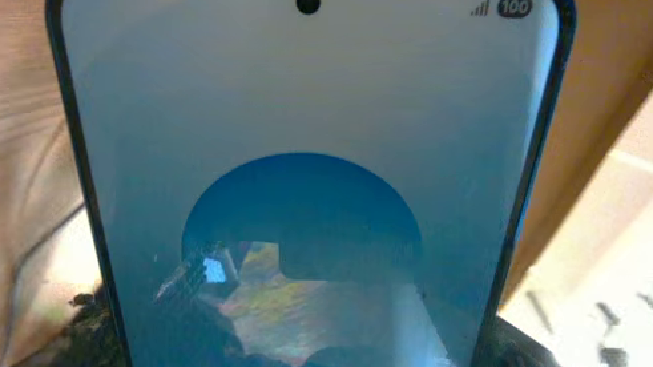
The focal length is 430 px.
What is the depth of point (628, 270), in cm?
262.0
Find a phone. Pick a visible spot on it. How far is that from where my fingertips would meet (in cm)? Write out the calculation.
Where the fingertips would meet: pixel (303, 335), depth ≈ 9.5 cm
Phone: pixel (309, 97), depth ≈ 6.9 cm
Ahead = object depth - fingertip depth = 6.9 - 9.5 = -2.6 cm
Right of the fingertips ≈ 0.1 cm
Down from the fingertips ≈ -4.7 cm
Straight-line distance = √(ahead² + right² + down²) = √((-2.6)² + 0.1² + (-4.7)²) = 5.4 cm
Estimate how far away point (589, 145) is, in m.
0.925
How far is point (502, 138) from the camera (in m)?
0.071
